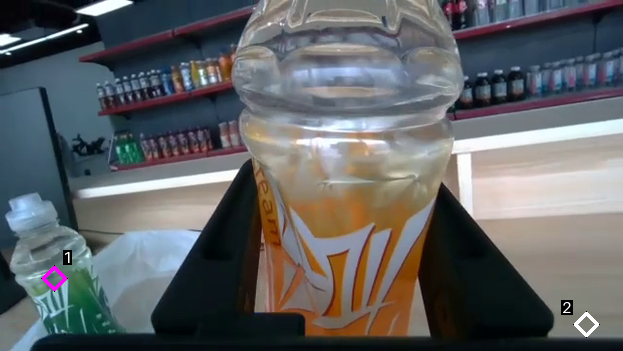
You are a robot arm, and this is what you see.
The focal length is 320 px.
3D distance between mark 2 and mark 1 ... 59 cm.
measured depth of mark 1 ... 36 cm.
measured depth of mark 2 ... 34 cm.
